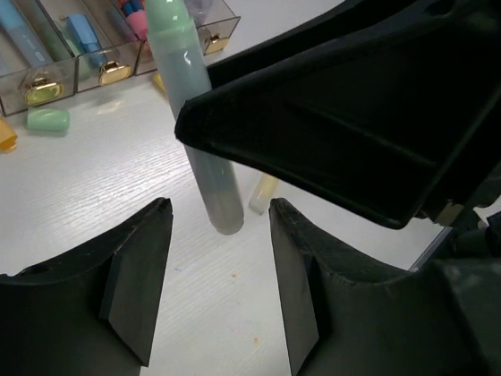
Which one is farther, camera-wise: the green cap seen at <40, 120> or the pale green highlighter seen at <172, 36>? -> The green cap.
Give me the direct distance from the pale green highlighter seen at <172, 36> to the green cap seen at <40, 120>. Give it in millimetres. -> 313 mm.
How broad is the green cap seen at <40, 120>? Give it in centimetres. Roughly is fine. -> 2 cm.
